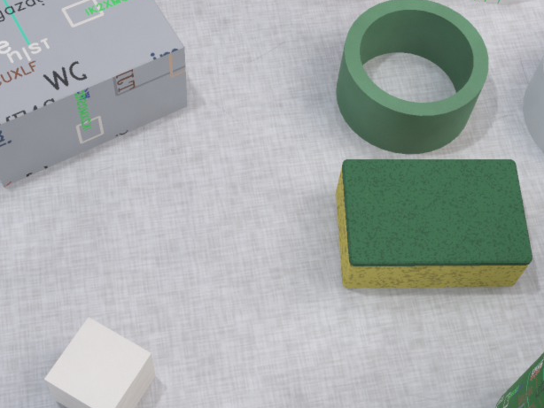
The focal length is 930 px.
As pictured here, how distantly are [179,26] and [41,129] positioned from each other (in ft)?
0.49

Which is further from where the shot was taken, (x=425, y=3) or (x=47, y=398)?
(x=425, y=3)

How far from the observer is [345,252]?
57.2 cm

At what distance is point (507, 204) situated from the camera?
0.57 m

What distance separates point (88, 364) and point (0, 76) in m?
0.19

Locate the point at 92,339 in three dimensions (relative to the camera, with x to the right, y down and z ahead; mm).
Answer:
(-100, 76, 518)

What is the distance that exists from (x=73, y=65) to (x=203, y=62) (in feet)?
0.38

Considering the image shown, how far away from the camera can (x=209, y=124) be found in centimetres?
63.8

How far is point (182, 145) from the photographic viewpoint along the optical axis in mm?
629

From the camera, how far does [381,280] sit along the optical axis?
57.4cm

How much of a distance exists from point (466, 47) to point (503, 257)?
15.5cm

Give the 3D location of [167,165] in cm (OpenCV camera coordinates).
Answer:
(-7.0, -2.6, 62.1)

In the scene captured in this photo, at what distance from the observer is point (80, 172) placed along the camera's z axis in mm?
615

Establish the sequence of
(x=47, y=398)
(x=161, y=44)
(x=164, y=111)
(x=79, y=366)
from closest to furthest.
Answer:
(x=79, y=366) < (x=47, y=398) < (x=161, y=44) < (x=164, y=111)

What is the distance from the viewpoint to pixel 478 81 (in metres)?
0.61

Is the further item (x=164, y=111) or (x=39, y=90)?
(x=164, y=111)

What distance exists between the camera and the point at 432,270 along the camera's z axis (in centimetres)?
56.3
